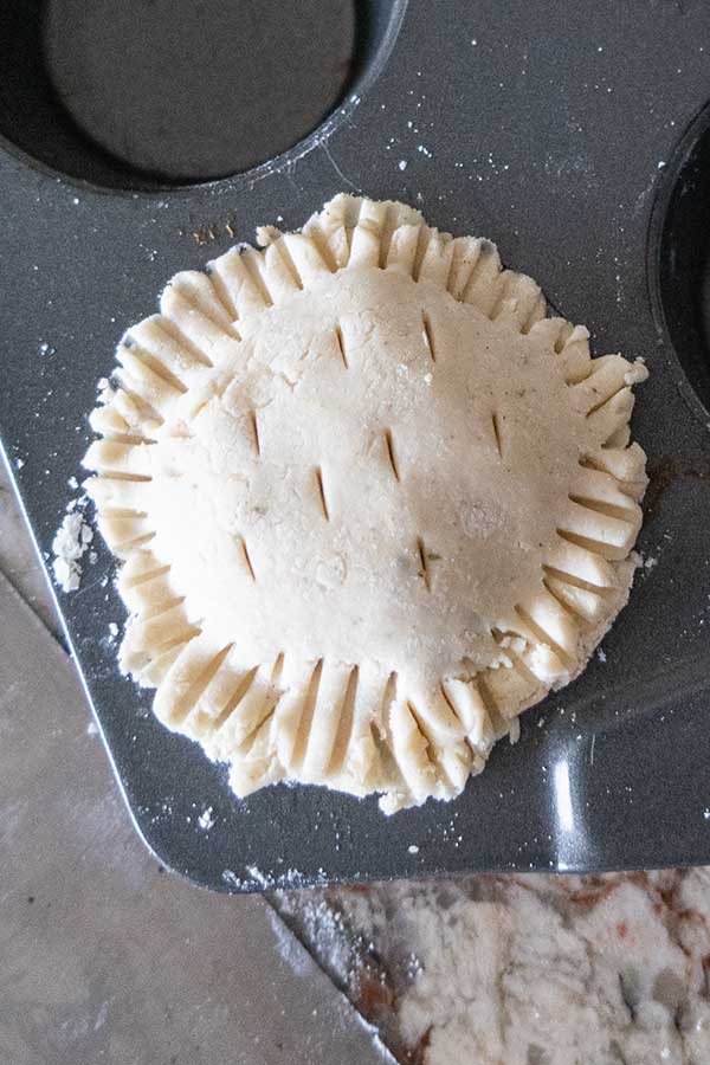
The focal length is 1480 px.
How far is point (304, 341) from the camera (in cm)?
30.4
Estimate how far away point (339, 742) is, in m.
0.300
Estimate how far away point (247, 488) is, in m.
0.298
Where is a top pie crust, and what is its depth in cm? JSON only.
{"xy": [365, 503], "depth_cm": 29.4}
